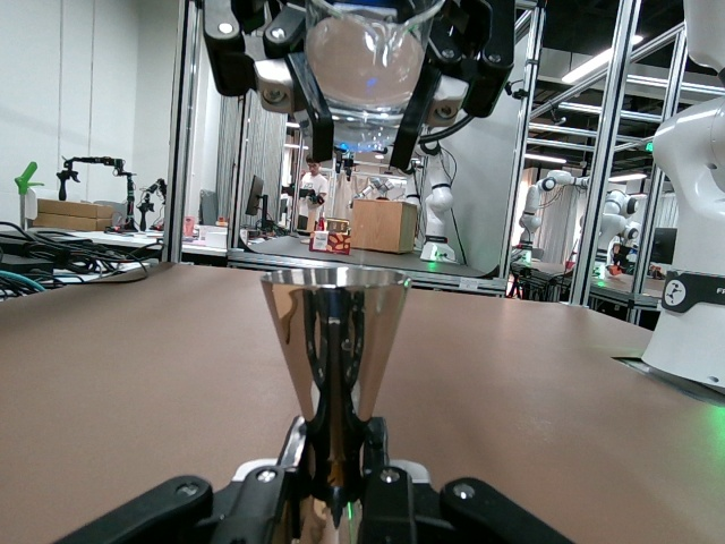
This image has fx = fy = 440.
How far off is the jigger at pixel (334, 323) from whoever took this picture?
Approx. 0.111 meters.
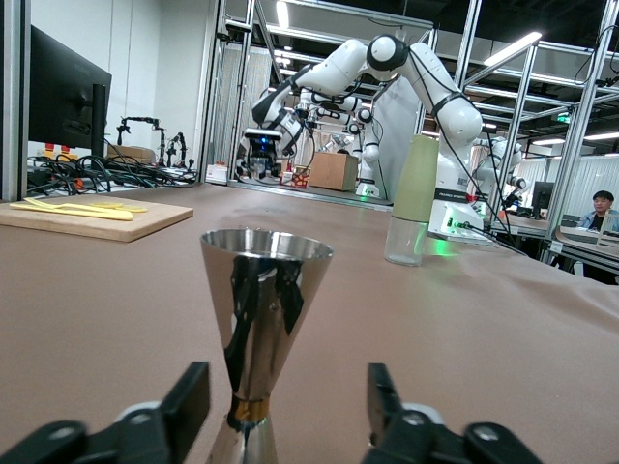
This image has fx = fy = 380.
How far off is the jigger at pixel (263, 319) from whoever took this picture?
Approx. 0.113 meters.
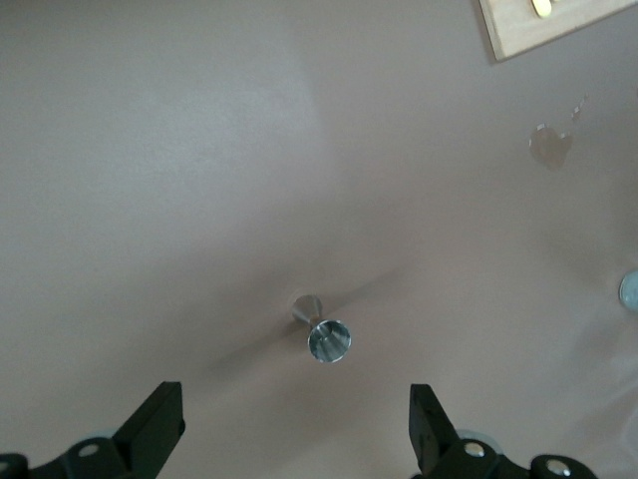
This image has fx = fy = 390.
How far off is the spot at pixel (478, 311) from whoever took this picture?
Approx. 0.598 meters.
